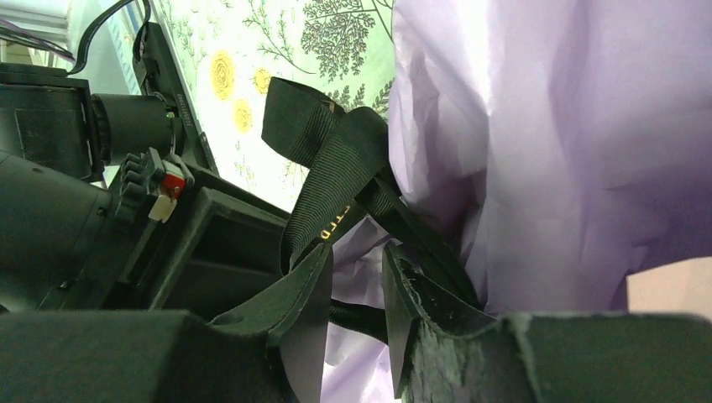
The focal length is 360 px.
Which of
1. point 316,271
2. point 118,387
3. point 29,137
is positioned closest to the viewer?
point 118,387

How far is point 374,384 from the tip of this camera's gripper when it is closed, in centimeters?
11.7

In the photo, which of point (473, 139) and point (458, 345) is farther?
point (473, 139)

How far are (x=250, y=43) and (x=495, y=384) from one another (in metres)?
0.28

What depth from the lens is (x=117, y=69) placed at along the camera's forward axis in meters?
0.44

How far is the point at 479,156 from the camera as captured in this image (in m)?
0.12

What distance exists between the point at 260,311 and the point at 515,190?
0.08 meters

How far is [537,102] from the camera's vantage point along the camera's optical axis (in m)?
0.10

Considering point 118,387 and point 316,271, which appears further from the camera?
point 316,271

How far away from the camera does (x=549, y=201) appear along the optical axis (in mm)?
104

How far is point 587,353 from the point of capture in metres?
0.03

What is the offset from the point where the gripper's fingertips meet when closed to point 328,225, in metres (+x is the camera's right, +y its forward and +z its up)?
(-0.010, -0.018, 0.011)

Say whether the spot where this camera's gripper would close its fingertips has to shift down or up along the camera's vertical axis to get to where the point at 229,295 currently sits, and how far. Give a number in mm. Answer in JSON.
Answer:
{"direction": "down", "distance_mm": 20}

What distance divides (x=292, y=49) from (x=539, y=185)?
0.607 ft

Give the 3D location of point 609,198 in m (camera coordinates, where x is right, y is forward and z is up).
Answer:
(0.074, 0.106, 0.002)

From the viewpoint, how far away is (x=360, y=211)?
12.9cm

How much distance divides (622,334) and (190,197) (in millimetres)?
144

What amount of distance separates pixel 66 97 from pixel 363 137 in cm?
26.0

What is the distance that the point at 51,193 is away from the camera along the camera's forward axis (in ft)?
0.42

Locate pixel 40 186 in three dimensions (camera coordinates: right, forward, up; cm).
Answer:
(-11.3, 12.7, 0.7)

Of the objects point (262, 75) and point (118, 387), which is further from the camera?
point (262, 75)

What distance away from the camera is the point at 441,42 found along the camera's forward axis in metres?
0.10

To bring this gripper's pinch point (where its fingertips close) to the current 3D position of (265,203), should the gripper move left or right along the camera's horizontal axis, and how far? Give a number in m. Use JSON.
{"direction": "left", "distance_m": 0.051}

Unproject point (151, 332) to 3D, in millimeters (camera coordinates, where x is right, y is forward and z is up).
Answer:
(-19, 32, -11)

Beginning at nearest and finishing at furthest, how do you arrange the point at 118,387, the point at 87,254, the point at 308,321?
the point at 118,387, the point at 308,321, the point at 87,254

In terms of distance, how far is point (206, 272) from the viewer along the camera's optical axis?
0.468 feet

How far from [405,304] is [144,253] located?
106 mm
